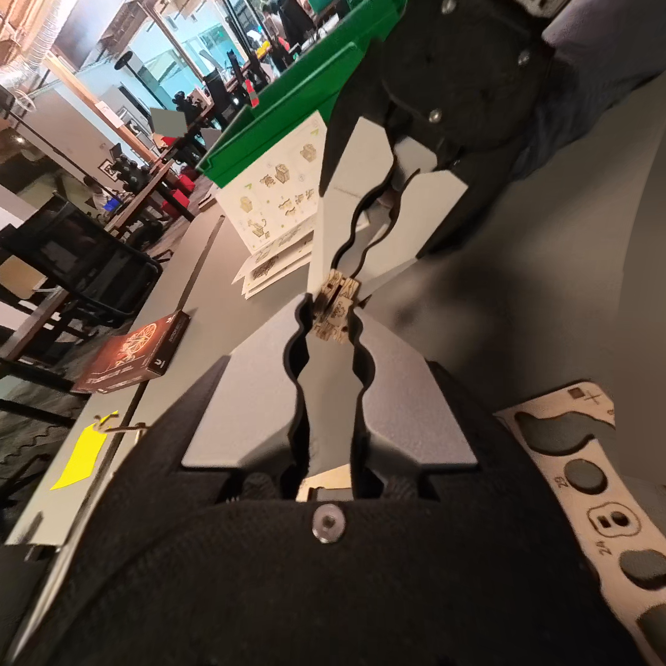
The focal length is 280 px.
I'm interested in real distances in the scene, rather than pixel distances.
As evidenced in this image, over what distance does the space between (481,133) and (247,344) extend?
14.1 centimetres

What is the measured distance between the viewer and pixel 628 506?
0.309 feet

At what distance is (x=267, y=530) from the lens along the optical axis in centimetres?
4.9

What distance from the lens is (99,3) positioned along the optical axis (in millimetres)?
4388

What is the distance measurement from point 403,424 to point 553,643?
0.04 m

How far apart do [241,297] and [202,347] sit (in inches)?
2.91

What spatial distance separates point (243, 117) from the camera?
505mm

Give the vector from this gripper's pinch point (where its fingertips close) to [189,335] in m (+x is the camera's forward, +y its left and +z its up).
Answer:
(0.212, 0.187, -0.018)

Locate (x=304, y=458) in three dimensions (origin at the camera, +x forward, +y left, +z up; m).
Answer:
(0.171, 0.018, -0.077)

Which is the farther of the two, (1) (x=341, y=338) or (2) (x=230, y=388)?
(1) (x=341, y=338)

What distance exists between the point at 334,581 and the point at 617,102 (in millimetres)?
319

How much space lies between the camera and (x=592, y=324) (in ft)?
0.42

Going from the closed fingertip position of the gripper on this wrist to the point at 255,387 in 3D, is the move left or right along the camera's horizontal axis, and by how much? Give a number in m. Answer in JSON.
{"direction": "left", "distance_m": 0.023}

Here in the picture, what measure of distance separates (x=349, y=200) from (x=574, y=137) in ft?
0.61

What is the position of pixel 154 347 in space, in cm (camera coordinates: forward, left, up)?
(34.9, 22.2, -1.8)

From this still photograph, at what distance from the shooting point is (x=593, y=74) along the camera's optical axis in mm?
177

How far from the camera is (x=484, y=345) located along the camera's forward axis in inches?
5.94

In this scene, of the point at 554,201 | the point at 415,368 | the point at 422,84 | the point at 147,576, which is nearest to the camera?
the point at 147,576

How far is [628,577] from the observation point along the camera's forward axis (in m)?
0.09

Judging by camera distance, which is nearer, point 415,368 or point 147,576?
point 147,576

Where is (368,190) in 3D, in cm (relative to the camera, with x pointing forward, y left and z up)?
(14.0, -1.8, 7.1)

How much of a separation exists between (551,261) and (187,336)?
1.239 ft

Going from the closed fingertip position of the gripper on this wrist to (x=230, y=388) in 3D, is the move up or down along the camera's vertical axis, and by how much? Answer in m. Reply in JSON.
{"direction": "down", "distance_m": 0.032}

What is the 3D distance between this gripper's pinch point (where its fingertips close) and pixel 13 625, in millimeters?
448

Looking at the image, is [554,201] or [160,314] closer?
[554,201]

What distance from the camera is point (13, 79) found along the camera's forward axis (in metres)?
4.54

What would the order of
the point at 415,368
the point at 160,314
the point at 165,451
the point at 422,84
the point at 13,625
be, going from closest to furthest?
the point at 165,451
the point at 415,368
the point at 422,84
the point at 13,625
the point at 160,314
